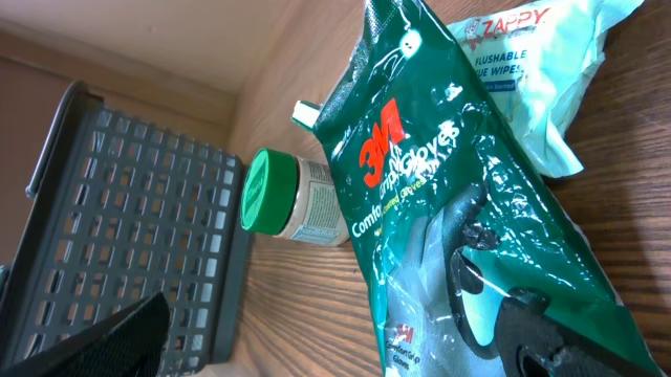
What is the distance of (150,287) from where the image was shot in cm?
44.4

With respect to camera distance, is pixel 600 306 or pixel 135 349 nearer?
pixel 135 349

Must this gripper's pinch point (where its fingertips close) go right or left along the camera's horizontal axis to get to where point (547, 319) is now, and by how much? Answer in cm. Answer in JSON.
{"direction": "right", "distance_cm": 4.9}

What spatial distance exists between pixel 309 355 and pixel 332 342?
0.041m

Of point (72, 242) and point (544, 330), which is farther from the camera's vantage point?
point (72, 242)

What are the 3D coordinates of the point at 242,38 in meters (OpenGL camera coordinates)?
(-0.215, 0.358, -0.811)

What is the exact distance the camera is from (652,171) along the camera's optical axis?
12.0cm

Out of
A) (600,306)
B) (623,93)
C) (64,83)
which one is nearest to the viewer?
(600,306)

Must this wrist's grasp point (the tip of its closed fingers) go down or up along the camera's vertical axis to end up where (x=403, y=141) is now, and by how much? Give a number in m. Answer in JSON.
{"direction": "up", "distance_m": 0.059}

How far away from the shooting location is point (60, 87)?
2.812 ft

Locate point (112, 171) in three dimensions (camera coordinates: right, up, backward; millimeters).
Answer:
(-290, 22, -446)

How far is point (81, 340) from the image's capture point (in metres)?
0.066

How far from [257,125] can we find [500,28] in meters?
0.580

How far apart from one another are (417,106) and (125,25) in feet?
2.955

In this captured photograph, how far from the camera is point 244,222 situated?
263mm

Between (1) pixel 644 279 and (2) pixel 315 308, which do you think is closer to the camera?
(1) pixel 644 279

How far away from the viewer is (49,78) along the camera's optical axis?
2.792 ft

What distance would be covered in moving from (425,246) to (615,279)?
72mm

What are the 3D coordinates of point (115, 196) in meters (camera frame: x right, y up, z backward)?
(-0.283, -0.012, -0.441)

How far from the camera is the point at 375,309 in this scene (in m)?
0.195

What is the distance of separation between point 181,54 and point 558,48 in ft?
3.124

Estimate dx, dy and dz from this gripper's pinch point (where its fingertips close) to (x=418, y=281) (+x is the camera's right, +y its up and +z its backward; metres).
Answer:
(0.042, -0.011, -0.071)

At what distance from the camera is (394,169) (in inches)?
7.44

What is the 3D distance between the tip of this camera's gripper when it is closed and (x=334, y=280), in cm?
20.1

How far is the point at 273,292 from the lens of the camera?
0.407 m

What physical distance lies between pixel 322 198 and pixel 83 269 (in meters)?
0.341

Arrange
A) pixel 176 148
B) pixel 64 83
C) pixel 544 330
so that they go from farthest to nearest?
pixel 64 83 → pixel 176 148 → pixel 544 330
